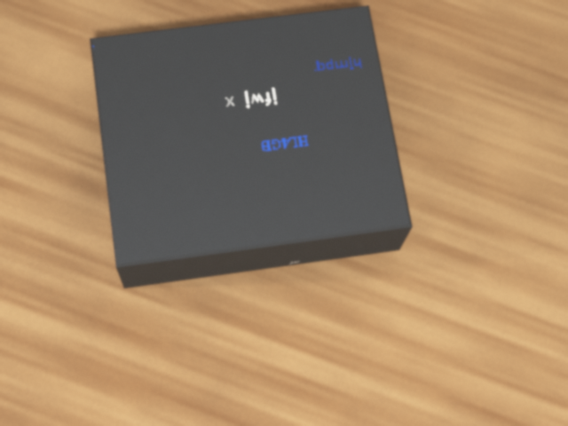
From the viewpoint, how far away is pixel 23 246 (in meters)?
0.342

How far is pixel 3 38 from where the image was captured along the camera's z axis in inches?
14.28

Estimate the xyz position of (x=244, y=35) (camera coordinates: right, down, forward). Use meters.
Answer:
(-0.012, -0.054, 0.337)

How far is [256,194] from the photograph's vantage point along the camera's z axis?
32.2 centimetres

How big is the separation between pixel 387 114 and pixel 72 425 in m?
0.131

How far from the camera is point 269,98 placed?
0.331 metres

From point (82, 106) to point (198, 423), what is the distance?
0.353ft

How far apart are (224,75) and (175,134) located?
0.024 metres

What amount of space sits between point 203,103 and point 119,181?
0.113 ft

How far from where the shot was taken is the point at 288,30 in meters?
0.338

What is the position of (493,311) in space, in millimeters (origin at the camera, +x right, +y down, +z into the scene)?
(65, 31, 343)

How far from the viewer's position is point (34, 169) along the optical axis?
35.0 cm

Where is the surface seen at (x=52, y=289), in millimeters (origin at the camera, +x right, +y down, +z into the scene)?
(-70, 23, 339)

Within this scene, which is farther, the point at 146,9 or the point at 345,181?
the point at 146,9

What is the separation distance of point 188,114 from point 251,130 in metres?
0.019

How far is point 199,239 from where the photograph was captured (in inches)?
12.50

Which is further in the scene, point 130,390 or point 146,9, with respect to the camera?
point 146,9

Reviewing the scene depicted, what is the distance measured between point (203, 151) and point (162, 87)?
24 millimetres

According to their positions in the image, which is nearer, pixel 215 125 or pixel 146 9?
pixel 215 125

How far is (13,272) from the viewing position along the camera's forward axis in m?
0.340

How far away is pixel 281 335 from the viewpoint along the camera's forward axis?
13.31 inches
